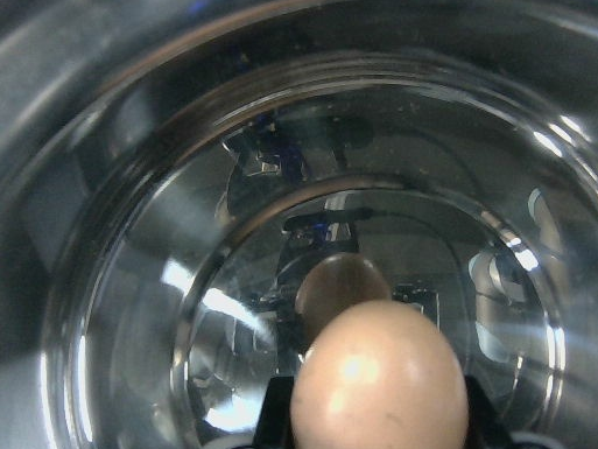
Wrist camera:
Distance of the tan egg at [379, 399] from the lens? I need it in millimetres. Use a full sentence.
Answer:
The estimated depth of the tan egg at [379, 399] from the camera is 109 millimetres.
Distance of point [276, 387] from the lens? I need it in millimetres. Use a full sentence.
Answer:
The estimated depth of point [276, 387] from the camera is 149 millimetres.
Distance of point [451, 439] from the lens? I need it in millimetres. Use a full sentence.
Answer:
The estimated depth of point [451, 439] from the camera is 118 millimetres.
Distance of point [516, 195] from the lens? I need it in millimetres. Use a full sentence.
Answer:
The estimated depth of point [516, 195] from the camera is 179 millimetres.
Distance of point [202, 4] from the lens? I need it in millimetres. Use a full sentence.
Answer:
The estimated depth of point [202, 4] from the camera is 102 millimetres.
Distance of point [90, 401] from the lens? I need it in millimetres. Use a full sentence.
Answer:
The estimated depth of point [90, 401] from the camera is 157 millimetres.
